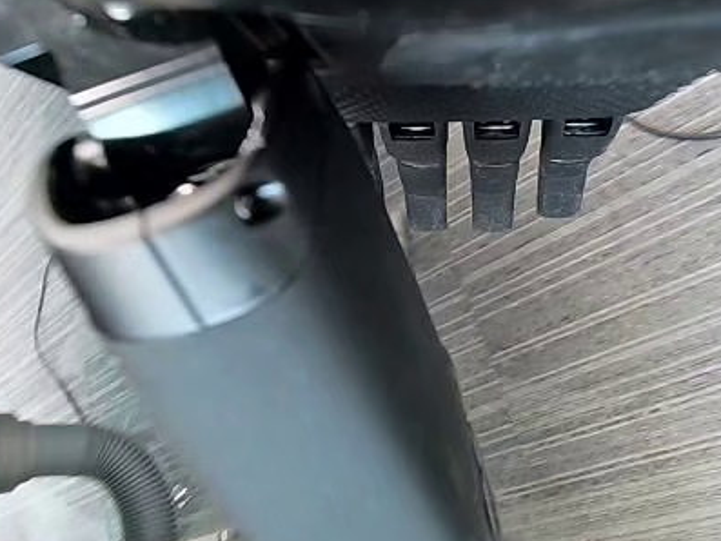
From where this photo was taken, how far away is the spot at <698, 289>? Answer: 570 millimeters
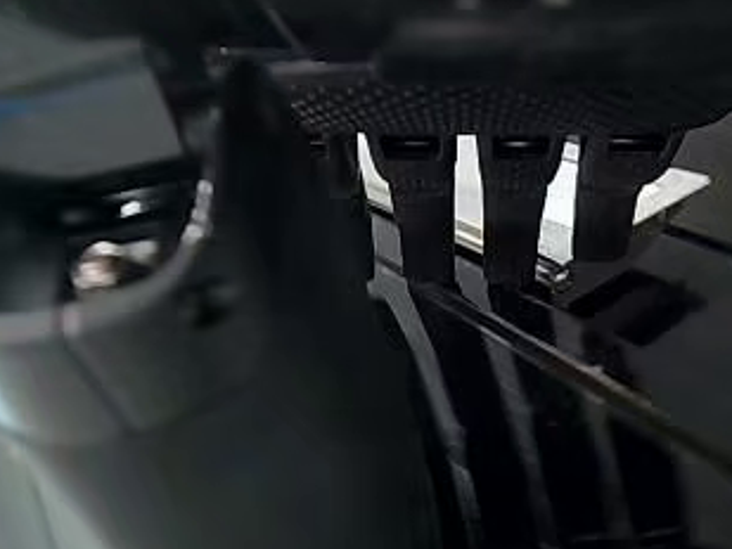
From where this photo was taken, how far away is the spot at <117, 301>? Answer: 56 millimeters
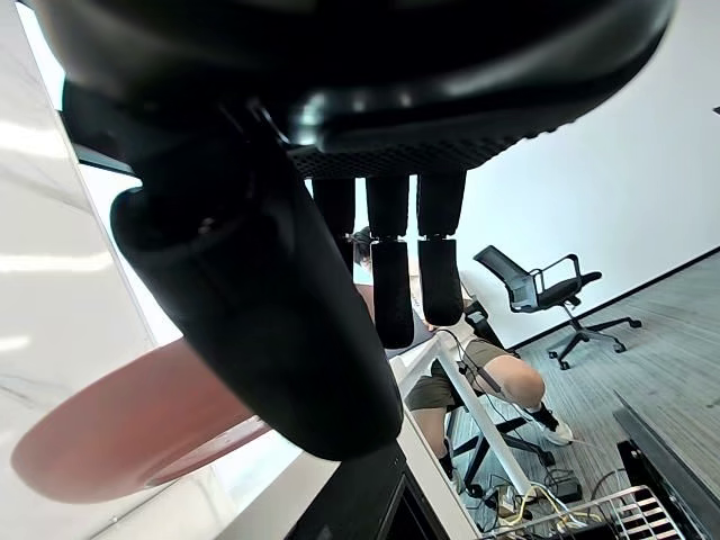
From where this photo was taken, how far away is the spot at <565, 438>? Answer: 1515 millimeters
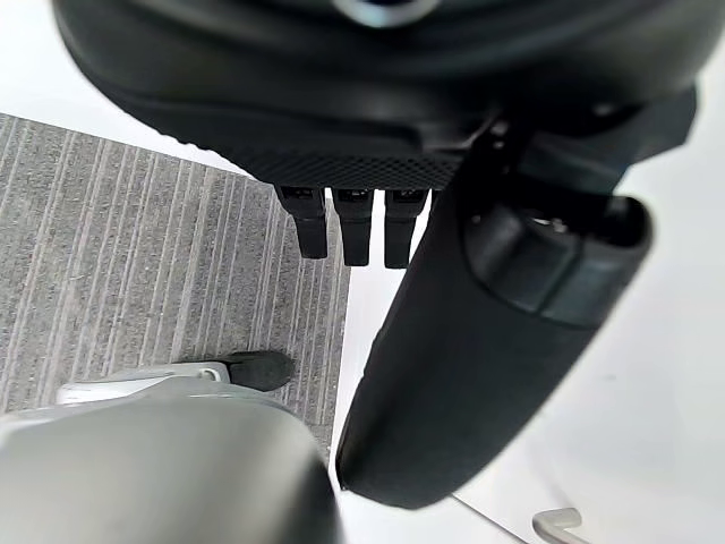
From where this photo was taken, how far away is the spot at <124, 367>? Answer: 532 millimeters
